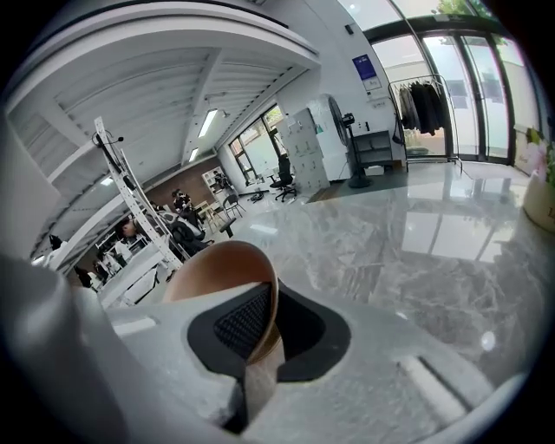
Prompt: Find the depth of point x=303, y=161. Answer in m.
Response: 2.90

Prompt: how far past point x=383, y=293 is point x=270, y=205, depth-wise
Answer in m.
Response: 3.73

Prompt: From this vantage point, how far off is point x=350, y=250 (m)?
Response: 0.20

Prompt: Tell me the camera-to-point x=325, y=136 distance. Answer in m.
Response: 2.21

